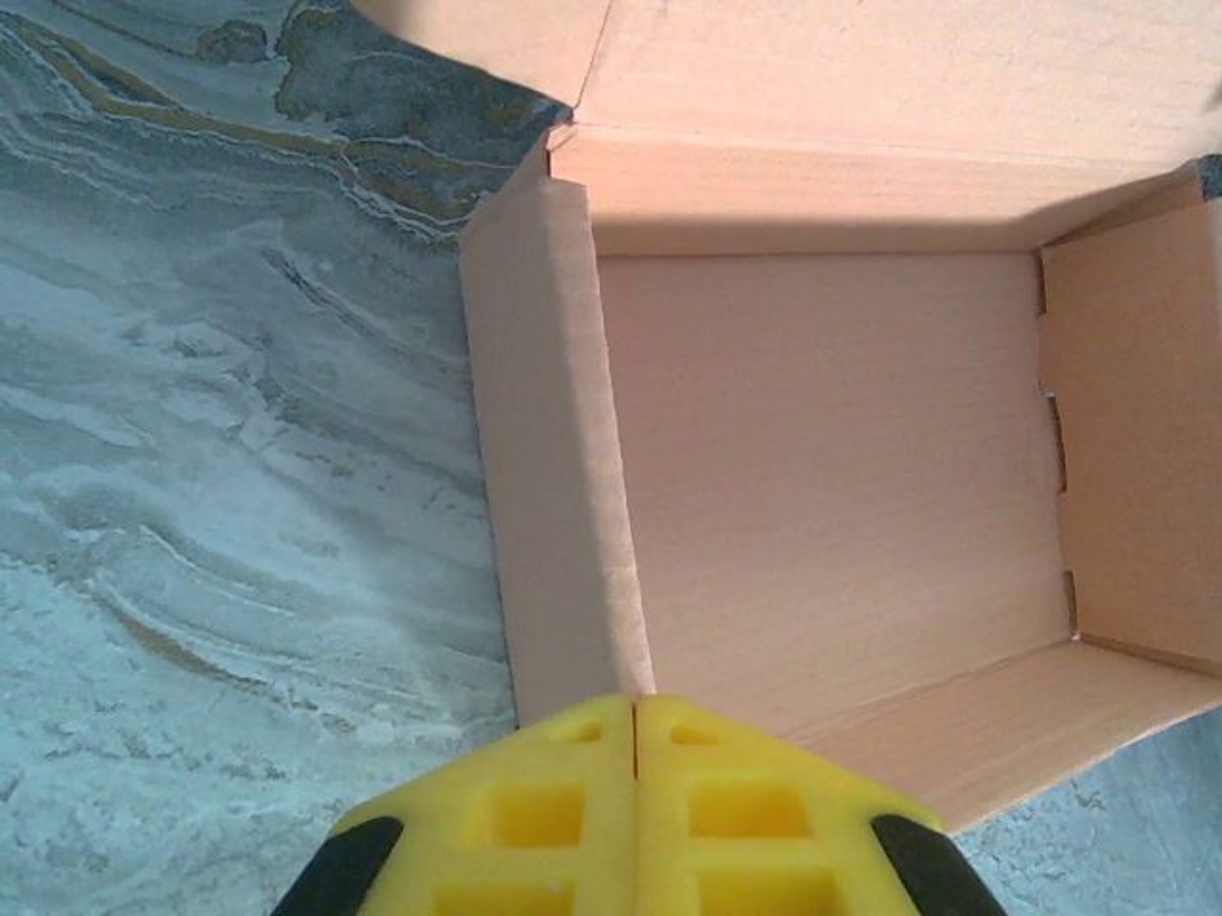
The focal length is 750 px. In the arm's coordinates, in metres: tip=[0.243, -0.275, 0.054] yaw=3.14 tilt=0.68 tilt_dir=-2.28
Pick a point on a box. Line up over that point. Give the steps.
Box: pixel (846, 304)
Going straight down, the gripper lands at: (547, 689)
Error right in the image ~ 0.070 m
Error up in the image ~ 0.071 m
Image right, in the arm's axes = (cos(yaw), sin(yaw)) = (cos(3.14), sin(3.14)) = (-1.000, 0.002)
Image up, in the arm's axes = (-sin(yaw), cos(yaw)) = (-0.002, -1.000)
Move = error right * image right + error up * image up = 0.070 * (-1.000, 0.002) + 0.071 * (-0.002, -1.000) = (-0.070, -0.071) m
Goal = tip + move = (0.243, -0.275) + (-0.070, -0.071) = (0.173, -0.346) m
Length of the move = sqrt((-0.070)**2 + (-0.071)**2) = 0.100 m
Lined up before moving (within 0.02 m)? 0.100 >= 0.02, so no
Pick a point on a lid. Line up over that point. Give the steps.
Lid: pixel (1110, 84)
Going straight down, the gripper lands at: (547, 689)
Error right in the image ~ 0.076 m
Error up in the image ~ 0.094 m
Image right, in the arm's axes = (cos(yaw), sin(yaw)) = (cos(3.14), sin(3.14)) = (-1.000, 0.002)
Image up, in the arm's axes = (-sin(yaw), cos(yaw)) = (-0.002, -1.000)
Move = error right * image right + error up * image up = 0.076 * (-1.000, 0.002) + 0.094 * (-0.002, -1.000) = (-0.076, -0.094) m
Goal = tip + move = (0.243, -0.275) + (-0.076, -0.094) = (0.167, -0.369) m
Length of the move = sqrt((-0.076)**2 + (-0.094)**2) = 0.121 m
Lined up before moving (within 0.02 m)? 0.121 >= 0.02, so no
